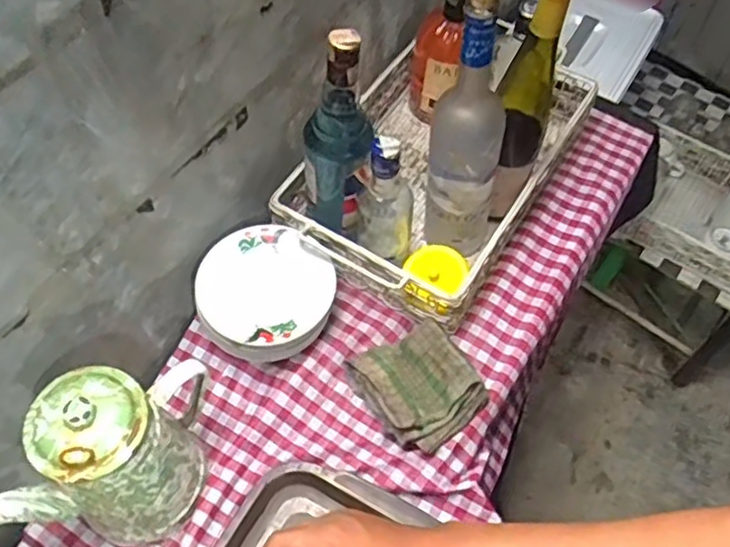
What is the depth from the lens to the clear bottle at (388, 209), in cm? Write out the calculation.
Edge pixels: (391, 136), (381, 258)
Physical span parallel to the image plane ≈ 13.6 cm
Span in the image = √((391 − 381)² + (258 − 136)²) = 122 px
Focal length ≈ 650 px
Distance = focal length × physical span / span in the image = 650 × 13.6 / 122 = 72.5 cm
